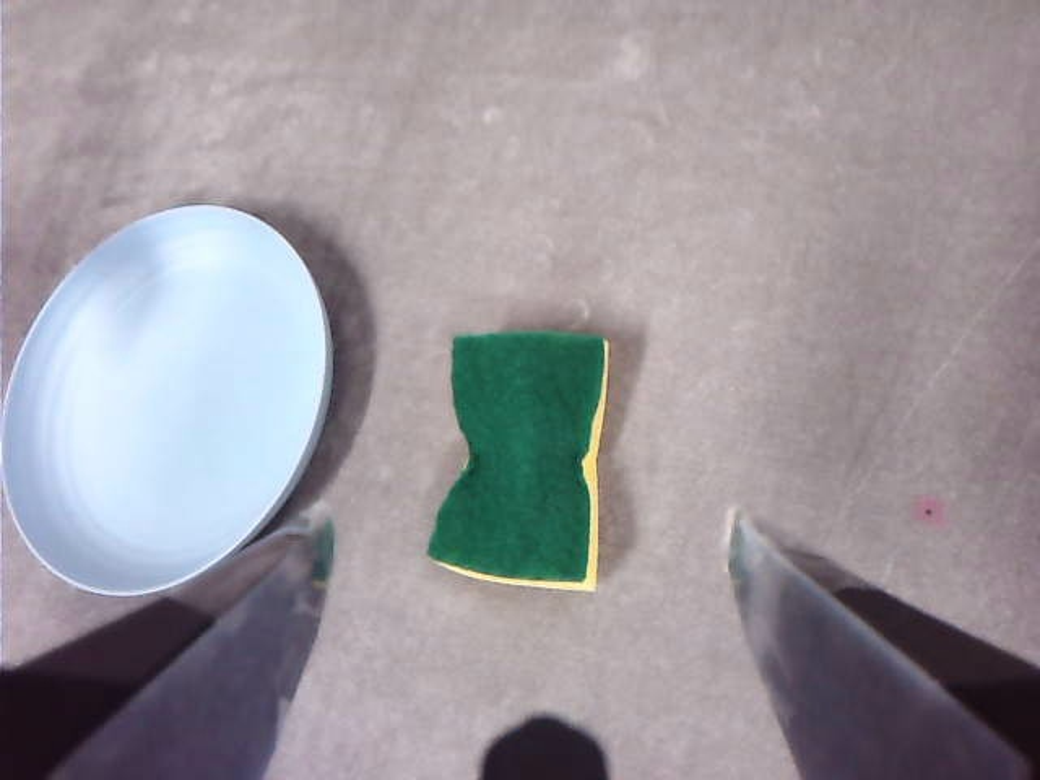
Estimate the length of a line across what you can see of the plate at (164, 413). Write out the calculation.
Actual span ≈ 19.4 cm
Edge pixels: (53, 569), (277, 234)
Span in pixels = sqrt((277 - 53)^2 + (569 - 234)^2) = 403 px
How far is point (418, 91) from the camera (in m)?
0.402
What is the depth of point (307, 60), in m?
0.433
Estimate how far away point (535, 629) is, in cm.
30.9
